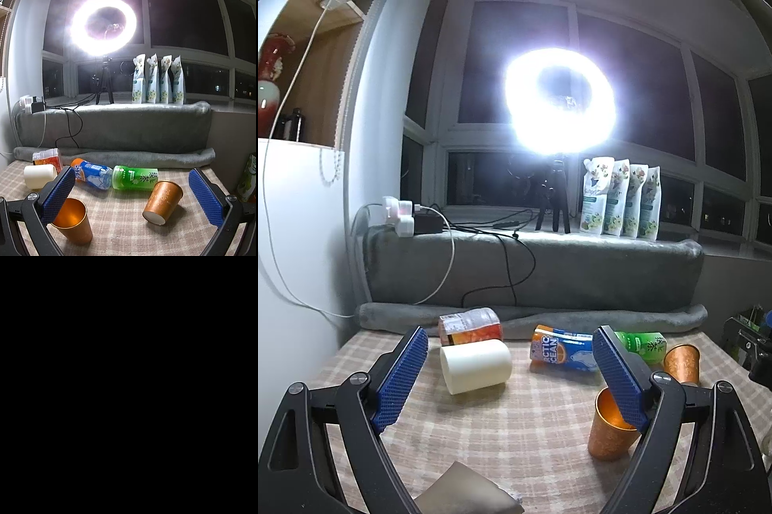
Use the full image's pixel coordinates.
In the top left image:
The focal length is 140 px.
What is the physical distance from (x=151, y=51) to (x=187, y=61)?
0.338 metres

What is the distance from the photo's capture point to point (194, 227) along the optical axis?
20.1 centimetres

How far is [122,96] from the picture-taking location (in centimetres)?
117.5

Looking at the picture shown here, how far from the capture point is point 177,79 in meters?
0.561

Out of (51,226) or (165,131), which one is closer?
(51,226)

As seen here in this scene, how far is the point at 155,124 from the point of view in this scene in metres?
0.441

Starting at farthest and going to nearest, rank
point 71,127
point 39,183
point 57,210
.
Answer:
point 71,127, point 39,183, point 57,210

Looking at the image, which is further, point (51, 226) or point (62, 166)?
point (62, 166)

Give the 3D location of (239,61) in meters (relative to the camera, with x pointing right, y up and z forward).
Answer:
(1.162, 0.704, 0.940)

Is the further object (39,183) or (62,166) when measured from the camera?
(62,166)

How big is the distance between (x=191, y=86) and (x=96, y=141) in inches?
41.44

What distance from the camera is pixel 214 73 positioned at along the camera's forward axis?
1066 millimetres

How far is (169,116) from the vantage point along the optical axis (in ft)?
1.408

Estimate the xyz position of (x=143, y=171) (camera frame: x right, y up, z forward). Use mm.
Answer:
(38, -109, 333)

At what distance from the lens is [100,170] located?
33.3cm

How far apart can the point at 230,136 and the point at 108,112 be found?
48.0 cm

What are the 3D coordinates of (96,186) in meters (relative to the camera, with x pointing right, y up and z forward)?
(-0.081, -0.152, 0.327)

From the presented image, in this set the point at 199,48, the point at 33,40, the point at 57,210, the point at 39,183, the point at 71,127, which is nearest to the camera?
the point at 57,210

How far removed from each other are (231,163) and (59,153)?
0.686 meters

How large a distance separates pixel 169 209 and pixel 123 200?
0.127 metres

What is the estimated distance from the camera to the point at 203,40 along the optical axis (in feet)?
3.170

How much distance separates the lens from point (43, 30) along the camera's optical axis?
609 mm

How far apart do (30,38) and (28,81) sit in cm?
26.9
